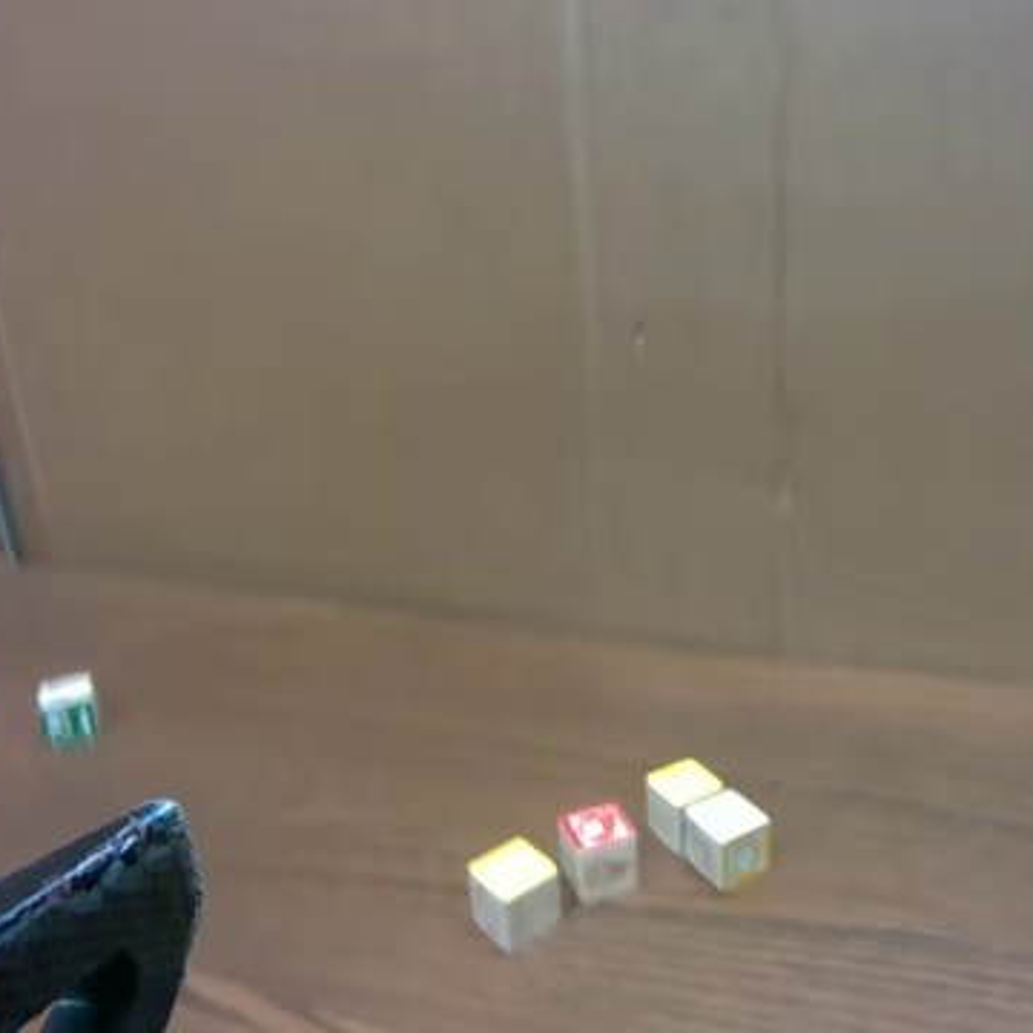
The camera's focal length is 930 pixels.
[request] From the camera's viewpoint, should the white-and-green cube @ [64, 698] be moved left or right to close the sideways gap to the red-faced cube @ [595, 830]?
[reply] right
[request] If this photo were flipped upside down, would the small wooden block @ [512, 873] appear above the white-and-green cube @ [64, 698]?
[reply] yes
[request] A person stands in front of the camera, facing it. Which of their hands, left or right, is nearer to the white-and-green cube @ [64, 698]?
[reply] right
